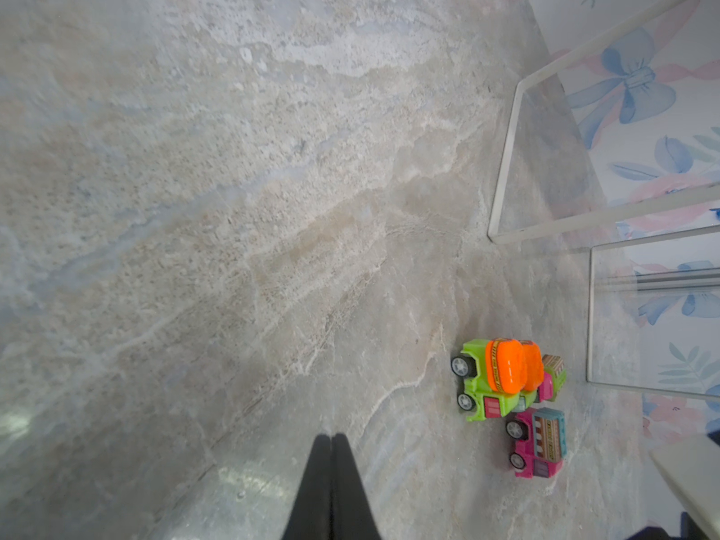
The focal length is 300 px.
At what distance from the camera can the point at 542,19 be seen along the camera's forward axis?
45.3cm

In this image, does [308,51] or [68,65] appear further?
[308,51]

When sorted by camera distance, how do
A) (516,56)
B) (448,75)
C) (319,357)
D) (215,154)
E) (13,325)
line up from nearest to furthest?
(13,325) < (215,154) < (319,357) < (448,75) < (516,56)

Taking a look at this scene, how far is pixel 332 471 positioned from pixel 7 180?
113 millimetres

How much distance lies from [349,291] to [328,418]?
0.185ft

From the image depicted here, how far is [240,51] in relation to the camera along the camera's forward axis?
4.97 inches

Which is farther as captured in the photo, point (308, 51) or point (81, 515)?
point (308, 51)

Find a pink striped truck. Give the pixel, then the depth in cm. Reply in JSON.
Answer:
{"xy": [541, 441], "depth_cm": 23.6}

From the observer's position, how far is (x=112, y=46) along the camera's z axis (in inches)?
3.70

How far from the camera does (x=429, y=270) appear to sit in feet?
0.668

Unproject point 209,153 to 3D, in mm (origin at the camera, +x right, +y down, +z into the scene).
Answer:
(-59, -42, 112)

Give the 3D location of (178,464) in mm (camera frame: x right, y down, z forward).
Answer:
(-60, 60, 93)

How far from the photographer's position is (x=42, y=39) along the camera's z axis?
0.267 ft

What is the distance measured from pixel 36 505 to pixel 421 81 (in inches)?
10.64

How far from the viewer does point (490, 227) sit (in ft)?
0.880

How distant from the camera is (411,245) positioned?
193 millimetres

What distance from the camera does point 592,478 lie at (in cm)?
39.0

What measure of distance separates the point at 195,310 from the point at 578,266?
499 millimetres
